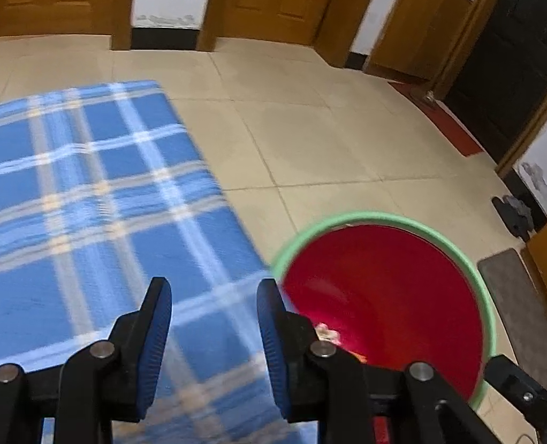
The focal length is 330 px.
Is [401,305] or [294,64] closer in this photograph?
[401,305]

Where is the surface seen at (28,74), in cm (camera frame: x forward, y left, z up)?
(103.9, 105.6, 65.2)

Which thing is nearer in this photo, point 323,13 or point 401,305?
point 401,305

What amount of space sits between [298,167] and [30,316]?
1.091m

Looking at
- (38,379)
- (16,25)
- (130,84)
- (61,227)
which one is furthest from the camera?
(16,25)

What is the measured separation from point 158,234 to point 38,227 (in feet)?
0.267

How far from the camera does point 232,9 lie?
5.218ft

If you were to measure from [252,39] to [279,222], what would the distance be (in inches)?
55.32

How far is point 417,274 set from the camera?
1.133ft

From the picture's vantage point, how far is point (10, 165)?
0.189 m

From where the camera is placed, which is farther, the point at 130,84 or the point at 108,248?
the point at 130,84

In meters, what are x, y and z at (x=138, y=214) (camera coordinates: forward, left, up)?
(0.205, 0.089, 0.005)

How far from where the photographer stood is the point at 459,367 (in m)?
0.278

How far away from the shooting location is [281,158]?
1.182 meters

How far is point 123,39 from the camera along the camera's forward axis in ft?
4.271

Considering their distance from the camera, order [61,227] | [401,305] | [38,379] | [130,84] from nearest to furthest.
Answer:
[38,379] → [61,227] → [130,84] → [401,305]

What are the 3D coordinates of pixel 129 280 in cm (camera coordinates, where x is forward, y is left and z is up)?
(17.7, 8.3, -3.5)

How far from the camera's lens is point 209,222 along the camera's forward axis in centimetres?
22.0

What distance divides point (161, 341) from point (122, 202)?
13.8 cm

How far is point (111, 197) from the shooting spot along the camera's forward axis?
0.205 meters

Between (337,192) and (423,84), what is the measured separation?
1.796m

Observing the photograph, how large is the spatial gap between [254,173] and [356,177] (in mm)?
430

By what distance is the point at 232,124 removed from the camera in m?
1.212
